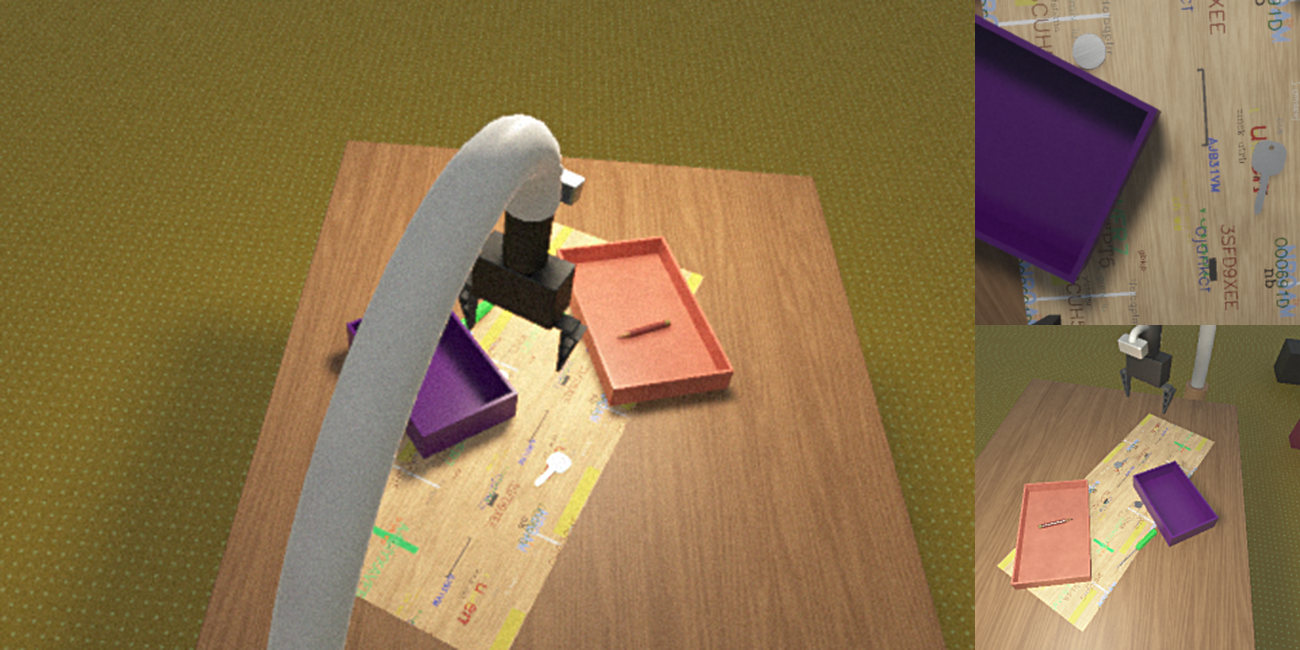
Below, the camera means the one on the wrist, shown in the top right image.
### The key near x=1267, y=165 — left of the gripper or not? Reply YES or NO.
NO.

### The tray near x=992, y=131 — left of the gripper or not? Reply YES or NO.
YES.

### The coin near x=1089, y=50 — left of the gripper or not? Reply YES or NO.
YES.

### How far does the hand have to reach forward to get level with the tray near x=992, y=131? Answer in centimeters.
22.6 cm.

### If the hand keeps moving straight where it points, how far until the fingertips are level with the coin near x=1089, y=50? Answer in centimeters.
22.6 cm.

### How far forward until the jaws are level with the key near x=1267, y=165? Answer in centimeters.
22.3 cm.

